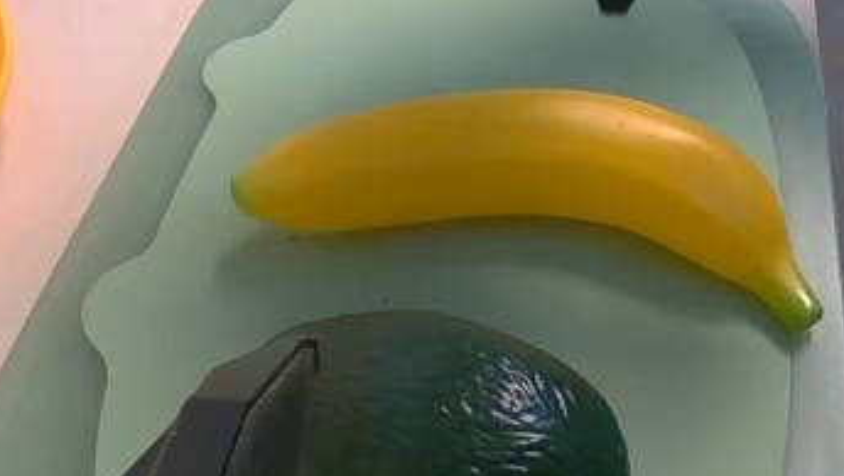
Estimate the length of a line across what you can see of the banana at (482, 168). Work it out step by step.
Real size ≈ 12.9 cm
Endpoints: (300, 132), (786, 229)
Size in pixels = √((786 − 300)² + (229 − 132)²) = 496 px
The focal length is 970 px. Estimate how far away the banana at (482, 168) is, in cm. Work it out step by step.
Depth = focal length × real size / size in pixels = 970 × 12.9 / 496 = 25.2 cm
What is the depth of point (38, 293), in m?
0.251
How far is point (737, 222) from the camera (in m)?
0.250
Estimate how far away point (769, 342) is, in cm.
25.0
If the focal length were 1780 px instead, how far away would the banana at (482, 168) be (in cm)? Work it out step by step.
Depth = focal length × real size / size in pixels = 1780 × 12.9 / 496 = 46.3 cm
